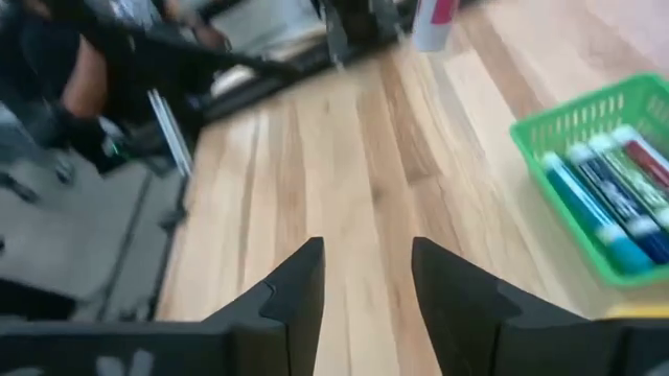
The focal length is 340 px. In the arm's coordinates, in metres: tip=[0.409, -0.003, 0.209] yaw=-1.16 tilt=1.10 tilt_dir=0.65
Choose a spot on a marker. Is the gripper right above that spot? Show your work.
Marker: pixel (630, 213)
Going straight down, the gripper lands at: (466, 375)
Error right in the image ≈ 0.147 m
Error up in the image ≈ 0.094 m
Image right, in the arm's axes = (cos(yaw), sin(yaw)) = (cos(-1.16), sin(-1.16)) = (0.399, -0.917)
Image up, in the arm's axes = (-sin(yaw), cos(yaw)) = (0.917, 0.399)
Move = error right × image right + error up × image up = 0.147 × (0.399, -0.917) + 0.094 × (0.917, 0.399) = (0.145, -0.097) m
New position = tip + move = (0.409, -0.003) + (0.145, -0.097) = (0.554, -0.100) m
Length of the move = √(0.145² + (-0.097)²) = 0.174 m
Lined up (within 0.02 m)? 0.174 ≥ 0.02, so no
